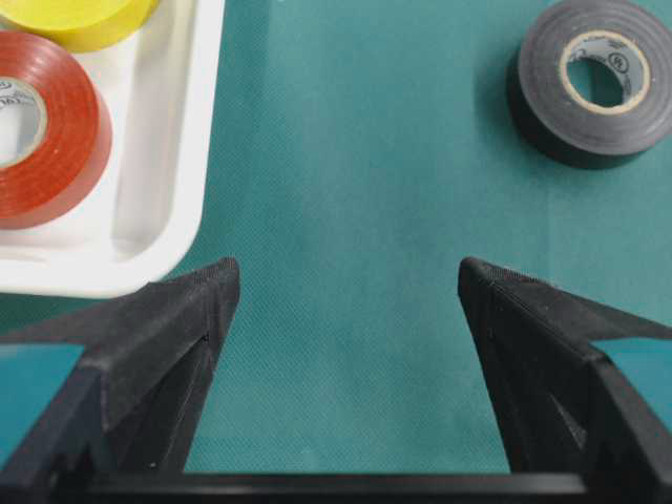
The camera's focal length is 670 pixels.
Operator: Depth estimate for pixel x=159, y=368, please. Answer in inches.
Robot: Looks like 4.5 in.
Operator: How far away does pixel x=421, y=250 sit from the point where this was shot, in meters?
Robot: About 0.266 m from the camera.
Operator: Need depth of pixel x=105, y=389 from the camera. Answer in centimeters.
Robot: It's roughly 9.2 cm from the lens.
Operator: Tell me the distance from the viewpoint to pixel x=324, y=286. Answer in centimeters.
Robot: Somewhere near 26.0 cm.
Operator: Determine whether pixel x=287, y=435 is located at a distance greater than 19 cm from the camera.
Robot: yes
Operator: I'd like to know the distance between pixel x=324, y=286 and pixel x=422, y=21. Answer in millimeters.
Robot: Around 124 mm, point to point.
